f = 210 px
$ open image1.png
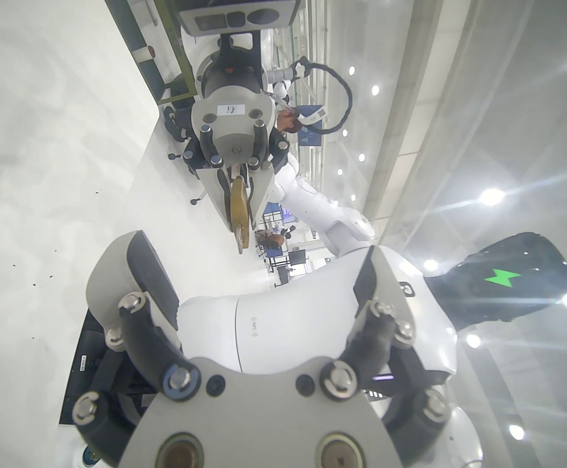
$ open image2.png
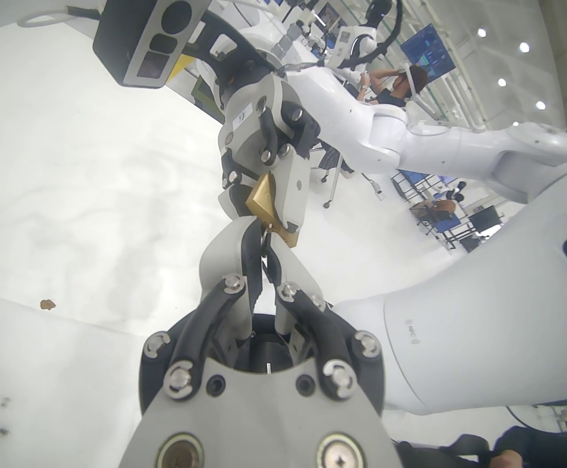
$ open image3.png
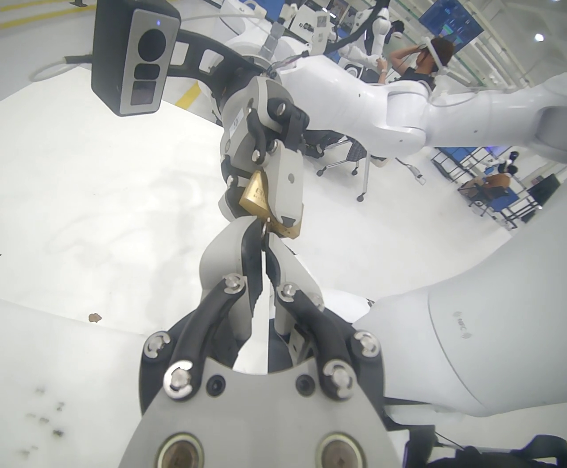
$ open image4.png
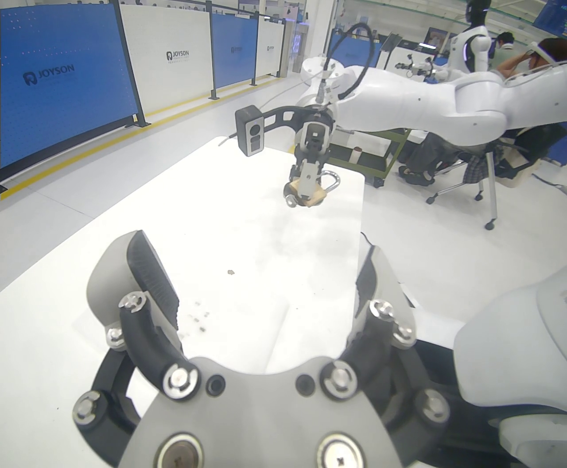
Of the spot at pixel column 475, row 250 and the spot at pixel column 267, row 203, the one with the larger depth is the spot at pixel column 475, row 250.
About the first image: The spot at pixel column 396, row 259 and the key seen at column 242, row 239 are 42.5 cm apart.
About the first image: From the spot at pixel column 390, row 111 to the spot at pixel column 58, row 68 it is 551.3 cm.
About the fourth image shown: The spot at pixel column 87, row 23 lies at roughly 143.7 cm from the camera.
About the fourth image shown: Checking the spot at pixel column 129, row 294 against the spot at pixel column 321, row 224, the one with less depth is the spot at pixel column 129, row 294.
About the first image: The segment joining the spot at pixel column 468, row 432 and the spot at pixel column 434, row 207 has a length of 498.5 cm.
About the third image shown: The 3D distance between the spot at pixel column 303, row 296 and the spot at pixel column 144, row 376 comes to 6.2 cm.
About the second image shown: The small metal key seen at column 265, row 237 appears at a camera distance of 12.8 cm.
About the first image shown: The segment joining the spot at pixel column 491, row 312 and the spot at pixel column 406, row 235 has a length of 564.7 cm.
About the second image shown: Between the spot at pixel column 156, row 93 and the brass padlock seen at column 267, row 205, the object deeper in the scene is the spot at pixel column 156, row 93.
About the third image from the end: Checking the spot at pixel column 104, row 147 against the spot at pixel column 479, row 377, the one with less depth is the spot at pixel column 479, row 377.
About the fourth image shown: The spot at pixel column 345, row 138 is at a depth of 259.9 cm.
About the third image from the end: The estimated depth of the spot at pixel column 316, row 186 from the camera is 244.8 cm.
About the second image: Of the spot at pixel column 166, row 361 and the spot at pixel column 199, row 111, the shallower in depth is the spot at pixel column 166, row 361.
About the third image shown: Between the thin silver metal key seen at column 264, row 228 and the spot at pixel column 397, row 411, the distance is 48.5 cm.
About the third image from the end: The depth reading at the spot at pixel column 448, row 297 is 31.3 cm.
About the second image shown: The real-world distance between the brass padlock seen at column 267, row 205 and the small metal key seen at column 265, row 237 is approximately 2.0 cm.
